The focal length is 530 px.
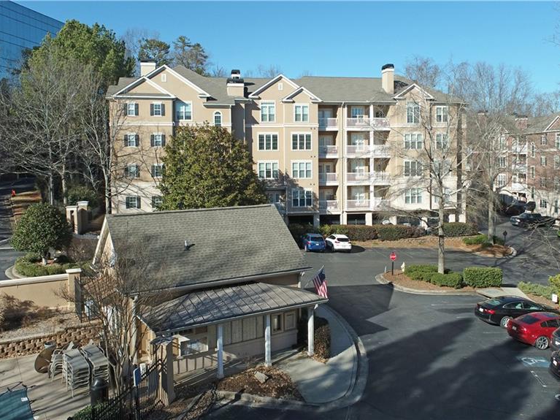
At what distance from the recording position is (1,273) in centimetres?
2859

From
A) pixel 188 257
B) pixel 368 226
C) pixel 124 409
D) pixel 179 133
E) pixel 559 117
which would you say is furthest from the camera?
pixel 559 117

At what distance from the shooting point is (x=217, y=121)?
152 feet

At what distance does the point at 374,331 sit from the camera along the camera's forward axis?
2373cm

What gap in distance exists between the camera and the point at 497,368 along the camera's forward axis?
19.4 meters

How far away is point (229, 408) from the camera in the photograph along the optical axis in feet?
52.8

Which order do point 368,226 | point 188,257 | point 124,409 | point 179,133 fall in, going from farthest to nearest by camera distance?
1. point 368,226
2. point 179,133
3. point 188,257
4. point 124,409

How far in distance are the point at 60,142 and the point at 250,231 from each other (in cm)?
2342

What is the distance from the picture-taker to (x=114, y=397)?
15066mm

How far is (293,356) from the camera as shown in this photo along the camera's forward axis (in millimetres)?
20399

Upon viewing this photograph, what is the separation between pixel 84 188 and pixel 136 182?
4.09 m

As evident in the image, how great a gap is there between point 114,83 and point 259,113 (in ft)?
58.7

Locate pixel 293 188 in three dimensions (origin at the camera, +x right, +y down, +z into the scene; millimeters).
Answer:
(1304, -2025, 48640)

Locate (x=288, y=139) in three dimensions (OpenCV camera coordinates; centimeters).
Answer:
(83, -652, 4851)

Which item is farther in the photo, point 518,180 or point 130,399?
point 518,180

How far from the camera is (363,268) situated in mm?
37291

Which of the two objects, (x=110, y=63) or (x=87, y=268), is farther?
(x=110, y=63)

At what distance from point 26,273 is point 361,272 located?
66.4 feet

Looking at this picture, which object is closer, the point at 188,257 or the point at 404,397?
the point at 404,397

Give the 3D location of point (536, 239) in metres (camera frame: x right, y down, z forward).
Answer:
(24.61, 2.81, 49.13)

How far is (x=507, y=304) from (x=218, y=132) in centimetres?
2362

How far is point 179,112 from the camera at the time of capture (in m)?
45.8

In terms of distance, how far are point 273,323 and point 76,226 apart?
72.7 feet
